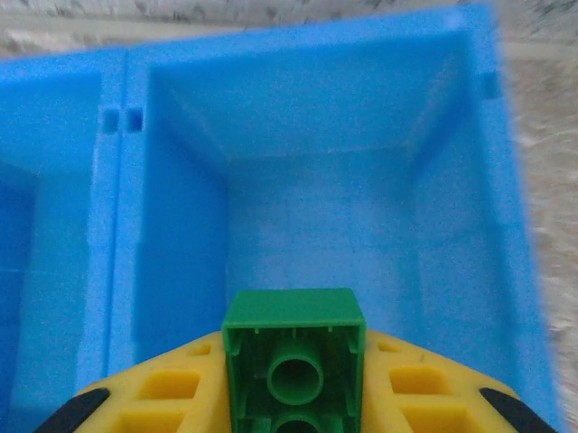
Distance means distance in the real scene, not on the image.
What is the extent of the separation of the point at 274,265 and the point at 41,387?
0.180 meters

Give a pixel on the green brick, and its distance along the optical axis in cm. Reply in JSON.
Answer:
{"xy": [293, 356], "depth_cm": 7.7}

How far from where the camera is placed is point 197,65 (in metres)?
0.153

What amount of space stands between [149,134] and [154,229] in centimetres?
4.0

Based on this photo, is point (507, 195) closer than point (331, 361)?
No

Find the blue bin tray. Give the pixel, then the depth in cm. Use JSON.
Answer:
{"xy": [181, 234], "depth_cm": 17.4}

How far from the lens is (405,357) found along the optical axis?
0.074 m

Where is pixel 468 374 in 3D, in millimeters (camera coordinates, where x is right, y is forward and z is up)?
(34, 67, -30)

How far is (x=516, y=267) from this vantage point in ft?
0.384

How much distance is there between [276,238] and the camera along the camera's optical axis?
0.785 feet

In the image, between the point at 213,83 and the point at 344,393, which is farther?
the point at 213,83

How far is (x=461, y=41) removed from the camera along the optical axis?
0.458 ft

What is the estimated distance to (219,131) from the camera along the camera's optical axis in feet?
0.690

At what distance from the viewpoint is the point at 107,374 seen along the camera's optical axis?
0.126 meters

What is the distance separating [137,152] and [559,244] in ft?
0.816

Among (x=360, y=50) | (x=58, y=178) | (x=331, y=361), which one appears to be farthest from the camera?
(x=58, y=178)

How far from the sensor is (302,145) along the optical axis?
23.3 centimetres

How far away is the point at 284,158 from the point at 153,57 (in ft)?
0.381

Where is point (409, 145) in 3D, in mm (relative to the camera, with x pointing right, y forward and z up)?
(78, 231, 47)
